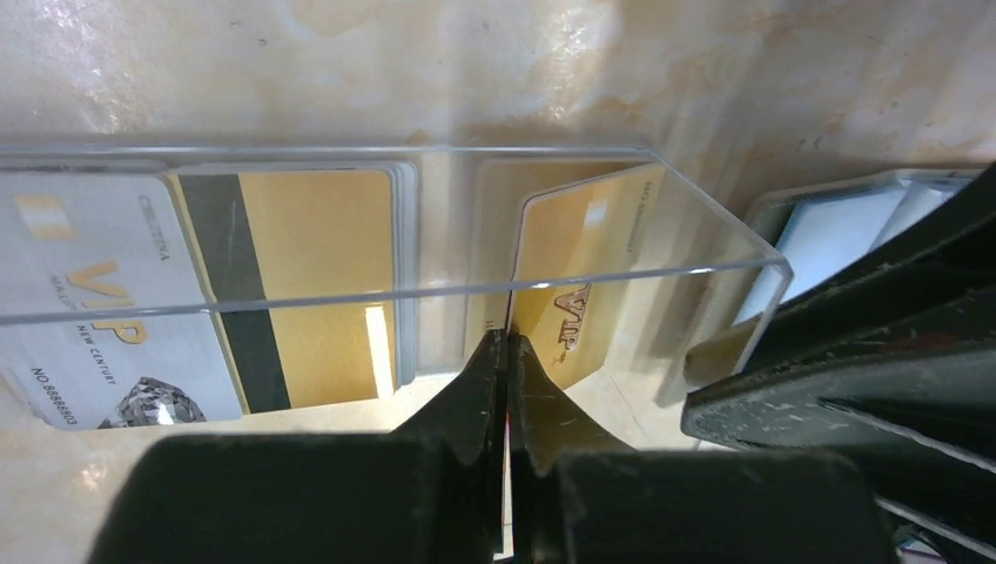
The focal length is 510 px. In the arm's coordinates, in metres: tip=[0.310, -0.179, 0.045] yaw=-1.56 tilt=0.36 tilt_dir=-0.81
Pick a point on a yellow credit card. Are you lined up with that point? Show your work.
Yellow credit card: at (586, 220)
Going straight down, the gripper lands at: (483, 289)
Offset right in the picture ≈ 0.029 m
Offset up in the picture ≈ 0.030 m
Picture right, in the arm's axes = (cos(yaw), sin(yaw)) = (cos(-1.56), sin(-1.56)) = (0.011, -1.000)
Picture up, in the arm's axes = (-sin(yaw), cos(yaw)) = (1.000, 0.011)
Move = offset right × picture right + offset up × picture up = 0.029 × (0.011, -1.000) + 0.030 × (1.000, 0.011) = (0.030, -0.029) m
Goal = tip + move = (0.310, -0.179) + (0.030, -0.029) = (0.340, -0.208) m
Length of the move = √(0.030² + (-0.029)²) = 0.042 m
Lined up (within 0.02 m)? 0.042 ≥ 0.02, so no
